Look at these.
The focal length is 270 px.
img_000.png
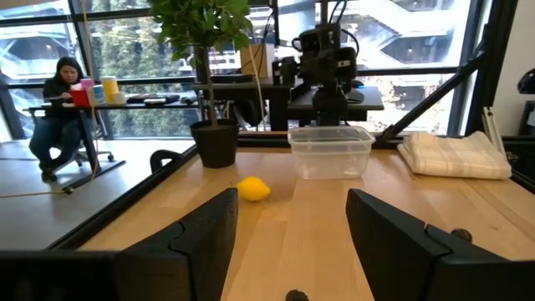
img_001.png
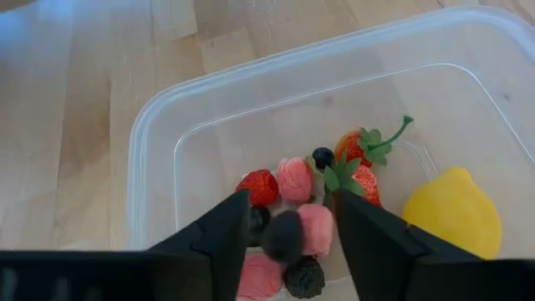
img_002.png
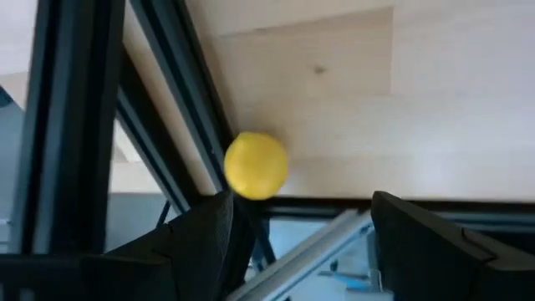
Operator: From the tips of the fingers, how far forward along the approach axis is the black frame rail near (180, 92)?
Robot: approx. 76 mm
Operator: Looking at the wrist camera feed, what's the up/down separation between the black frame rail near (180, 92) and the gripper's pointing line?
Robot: up 33 mm
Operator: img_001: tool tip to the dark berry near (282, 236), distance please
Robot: approx. 43 mm
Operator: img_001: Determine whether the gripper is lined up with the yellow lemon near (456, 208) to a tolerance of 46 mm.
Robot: nope
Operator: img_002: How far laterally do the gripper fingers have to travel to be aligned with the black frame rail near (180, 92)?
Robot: left 67 mm
